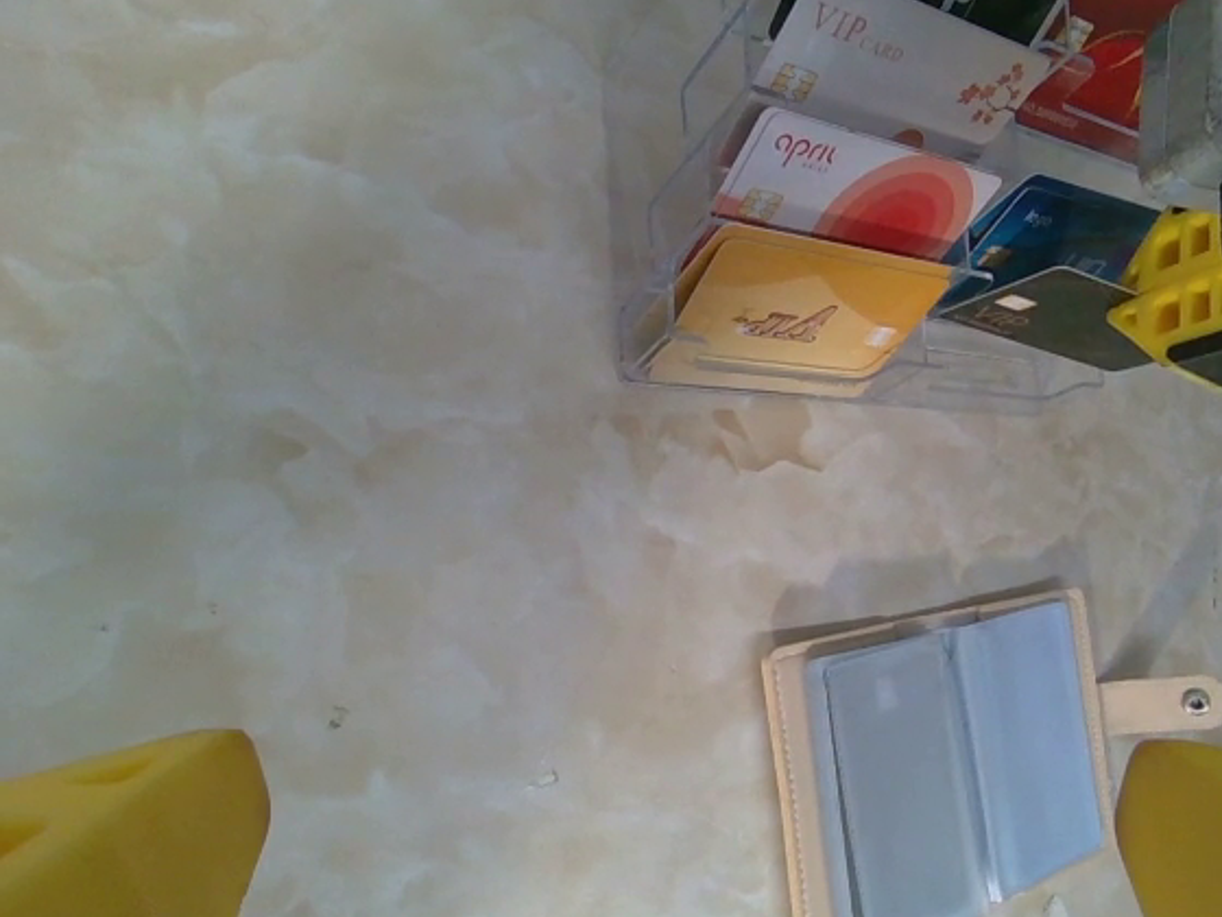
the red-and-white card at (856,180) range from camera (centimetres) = 24
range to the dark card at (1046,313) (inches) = 11
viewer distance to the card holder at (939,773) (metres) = 0.29
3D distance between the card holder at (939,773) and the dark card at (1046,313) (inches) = 6
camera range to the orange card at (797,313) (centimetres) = 25
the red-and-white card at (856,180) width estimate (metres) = 0.03
